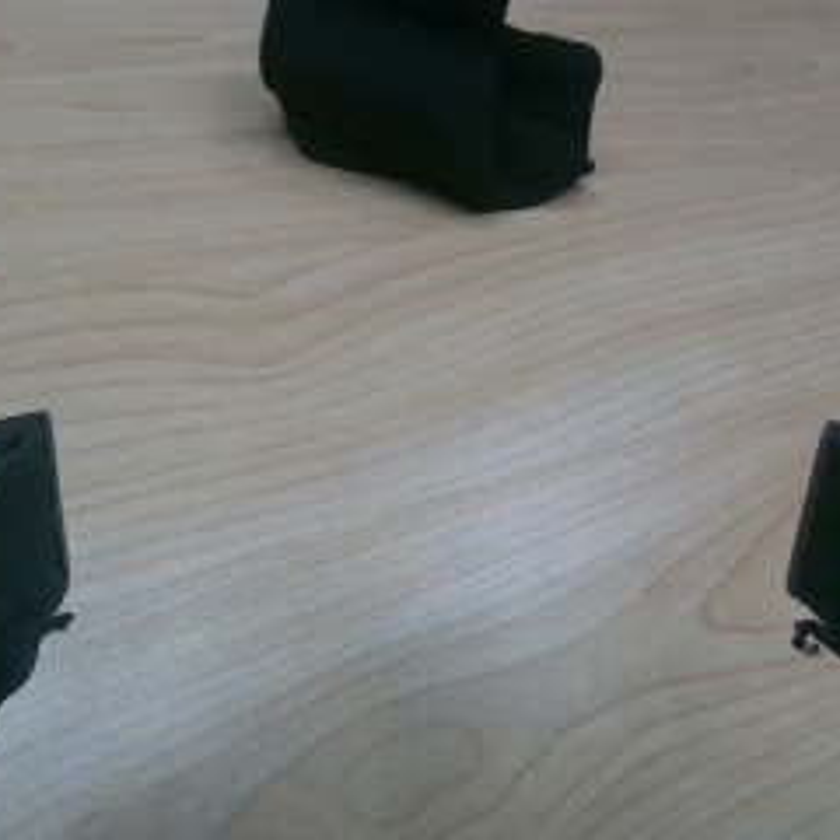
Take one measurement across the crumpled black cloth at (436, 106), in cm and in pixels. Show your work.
Physical size ~ 10.1 cm
Opposite edges: (281, 106), (593, 106)
Size in pixels = 593 - 281 = 312 px
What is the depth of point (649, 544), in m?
0.158
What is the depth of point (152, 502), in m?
0.150
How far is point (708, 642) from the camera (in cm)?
14.4
